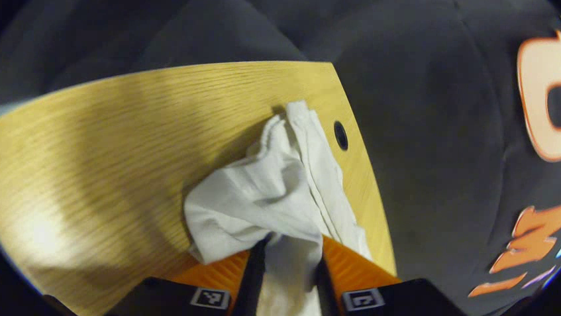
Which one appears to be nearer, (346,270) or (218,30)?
(346,270)

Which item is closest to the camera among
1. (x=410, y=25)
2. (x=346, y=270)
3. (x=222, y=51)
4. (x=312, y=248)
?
(x=346, y=270)

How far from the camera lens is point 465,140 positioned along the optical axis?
27.1 cm

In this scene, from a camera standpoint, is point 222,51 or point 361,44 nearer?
point 361,44

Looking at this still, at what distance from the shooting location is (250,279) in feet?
0.276

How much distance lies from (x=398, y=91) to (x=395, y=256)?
0.515 metres

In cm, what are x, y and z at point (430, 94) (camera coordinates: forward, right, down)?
(27.9, 25.4, -11.9)

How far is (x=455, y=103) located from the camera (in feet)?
0.841

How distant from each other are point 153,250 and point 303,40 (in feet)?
1.389

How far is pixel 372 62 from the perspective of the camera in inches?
12.17

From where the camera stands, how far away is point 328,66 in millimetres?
346

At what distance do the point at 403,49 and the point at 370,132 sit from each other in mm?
197

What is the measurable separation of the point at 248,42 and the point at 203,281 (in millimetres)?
476

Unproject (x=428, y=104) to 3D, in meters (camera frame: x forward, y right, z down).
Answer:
(0.291, 0.256, -0.102)

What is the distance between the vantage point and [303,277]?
0.109m

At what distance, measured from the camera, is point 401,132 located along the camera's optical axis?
350 mm

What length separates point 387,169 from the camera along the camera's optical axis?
1.345 ft

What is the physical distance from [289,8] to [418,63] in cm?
26.0

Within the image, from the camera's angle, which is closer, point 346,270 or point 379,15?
point 346,270

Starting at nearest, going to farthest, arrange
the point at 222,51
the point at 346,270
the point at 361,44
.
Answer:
the point at 346,270 → the point at 361,44 → the point at 222,51

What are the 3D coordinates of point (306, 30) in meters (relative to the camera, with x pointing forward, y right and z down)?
(0.329, 0.049, -0.273)

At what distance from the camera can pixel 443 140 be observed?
30.2cm

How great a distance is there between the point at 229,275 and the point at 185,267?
0.100ft
